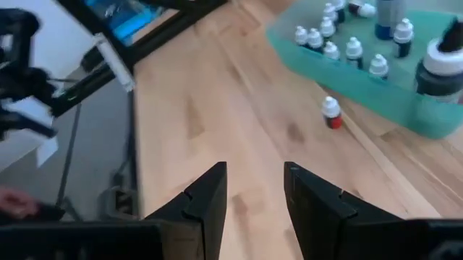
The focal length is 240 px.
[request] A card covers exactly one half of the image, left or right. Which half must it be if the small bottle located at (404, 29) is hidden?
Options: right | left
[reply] right
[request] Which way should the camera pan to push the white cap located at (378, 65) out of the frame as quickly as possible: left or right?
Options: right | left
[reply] left
